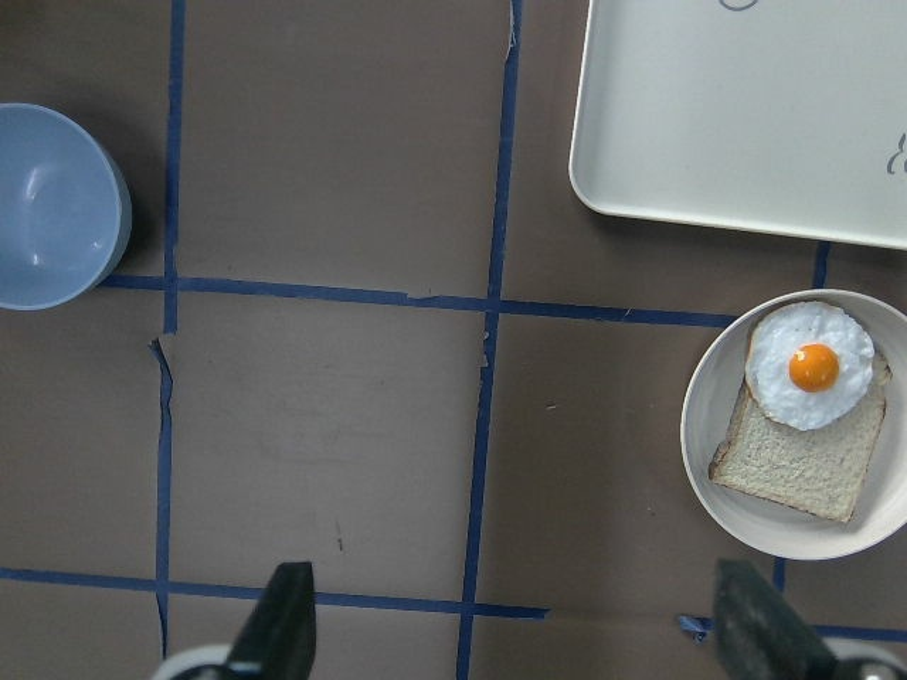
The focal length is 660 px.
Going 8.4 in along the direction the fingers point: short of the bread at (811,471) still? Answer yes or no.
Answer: Yes.
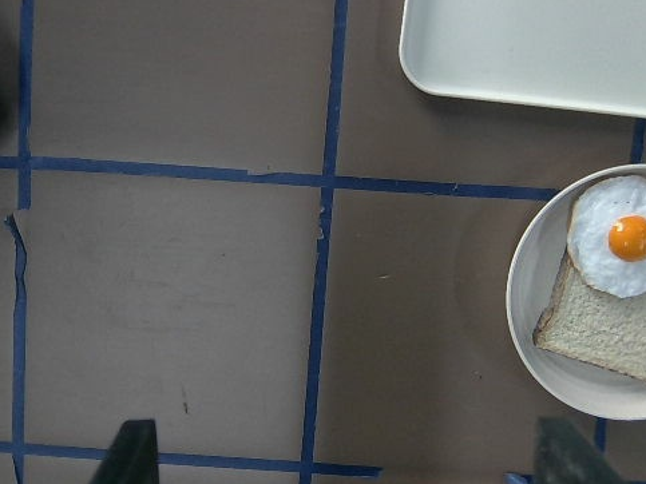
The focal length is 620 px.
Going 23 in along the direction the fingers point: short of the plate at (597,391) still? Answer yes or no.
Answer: No.
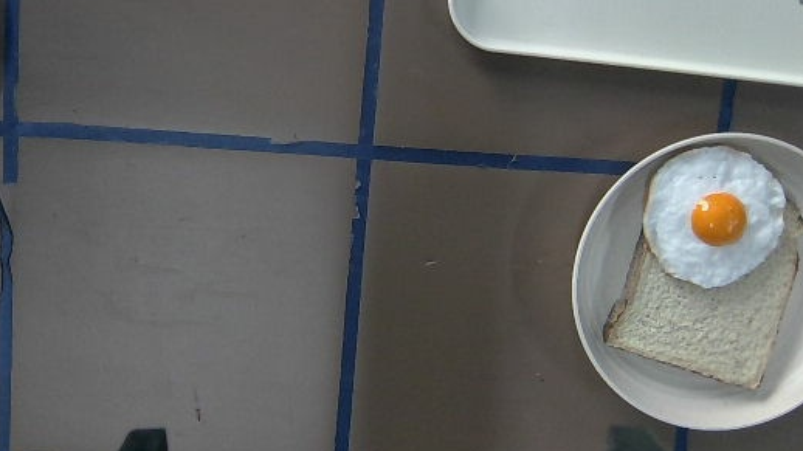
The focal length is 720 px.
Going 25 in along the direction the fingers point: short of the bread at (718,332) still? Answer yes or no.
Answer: No.
